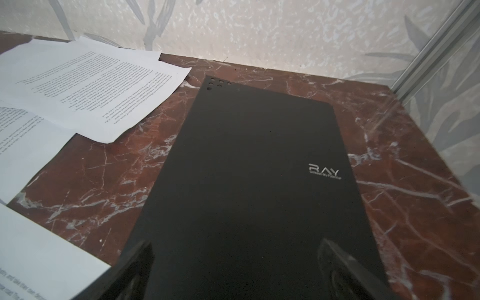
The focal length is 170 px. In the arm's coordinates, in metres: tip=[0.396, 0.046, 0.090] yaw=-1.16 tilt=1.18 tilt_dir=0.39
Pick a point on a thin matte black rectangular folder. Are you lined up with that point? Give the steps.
Thin matte black rectangular folder: pixel (255, 191)
Where the gripper would land if lowered straight down: (227, 268)
Error right in the image ≈ 0.030 m
Error up in the image ≈ 0.069 m
Image right, in the arm's axes = (cos(yaw), sin(yaw)) = (cos(-1.16), sin(-1.16)) = (0.399, -0.917)
Image up, in the arm's axes = (-sin(yaw), cos(yaw)) = (0.917, 0.399)
Move = error right × image right + error up × image up = 0.030 × (0.399, -0.917) + 0.069 × (0.917, 0.399) = (0.075, 0.000) m
Target = tip + move = (0.396, 0.046) + (0.075, 0.000) = (0.471, 0.046) m
Length of the move = √(0.075² + 0.000²) = 0.075 m
Lined up (within 0.02 m)? 0.075 ≥ 0.02, so no
